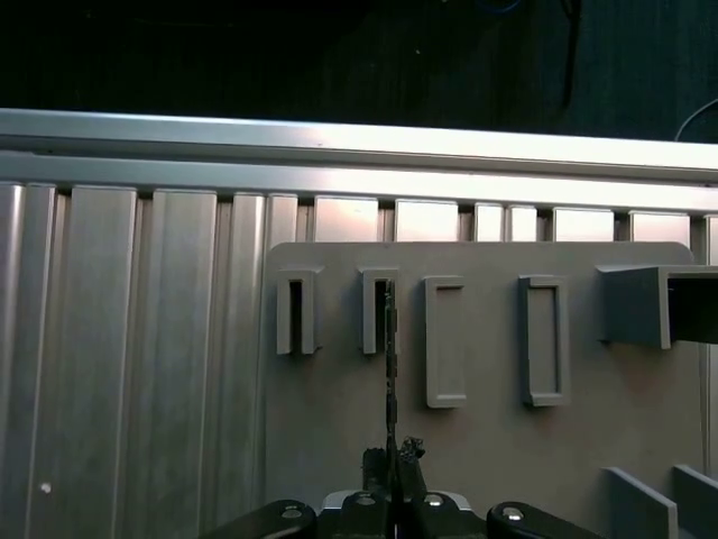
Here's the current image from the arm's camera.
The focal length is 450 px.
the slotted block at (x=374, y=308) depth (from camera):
189 mm
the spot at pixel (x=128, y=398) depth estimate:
208 mm
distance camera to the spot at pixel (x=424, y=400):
207 mm
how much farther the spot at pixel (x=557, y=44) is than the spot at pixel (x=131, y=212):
832 mm
